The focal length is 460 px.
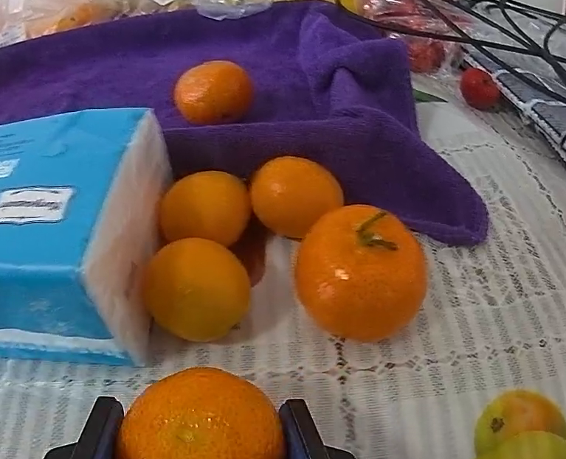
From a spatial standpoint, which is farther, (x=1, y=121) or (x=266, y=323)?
(x=1, y=121)

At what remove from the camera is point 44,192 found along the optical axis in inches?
4.77

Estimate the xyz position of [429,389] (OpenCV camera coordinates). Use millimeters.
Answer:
(49, 50, 136)

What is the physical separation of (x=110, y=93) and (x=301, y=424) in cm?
27.2

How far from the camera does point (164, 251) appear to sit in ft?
0.474

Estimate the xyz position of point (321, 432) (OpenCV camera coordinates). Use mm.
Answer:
(13, 60, 127)

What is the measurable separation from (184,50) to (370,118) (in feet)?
0.727

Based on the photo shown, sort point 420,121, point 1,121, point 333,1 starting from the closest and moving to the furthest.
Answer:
1. point 420,121
2. point 1,121
3. point 333,1

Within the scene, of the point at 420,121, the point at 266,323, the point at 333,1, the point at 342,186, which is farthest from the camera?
the point at 333,1

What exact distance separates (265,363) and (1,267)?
0.088 meters

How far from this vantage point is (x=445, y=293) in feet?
0.544

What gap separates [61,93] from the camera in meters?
0.306

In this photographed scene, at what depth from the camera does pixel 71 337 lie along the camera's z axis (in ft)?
0.408

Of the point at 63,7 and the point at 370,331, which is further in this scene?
the point at 63,7

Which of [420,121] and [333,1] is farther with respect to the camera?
[333,1]

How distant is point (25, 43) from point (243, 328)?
342 millimetres

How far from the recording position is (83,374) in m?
0.140

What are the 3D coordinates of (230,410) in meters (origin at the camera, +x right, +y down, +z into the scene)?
(-0.011, 0.040, 0.093)

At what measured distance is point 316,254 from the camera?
0.457 ft

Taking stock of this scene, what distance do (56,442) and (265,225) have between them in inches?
4.62

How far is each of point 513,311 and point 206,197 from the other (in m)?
0.125

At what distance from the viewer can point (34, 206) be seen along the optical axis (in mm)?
117

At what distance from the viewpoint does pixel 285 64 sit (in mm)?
311
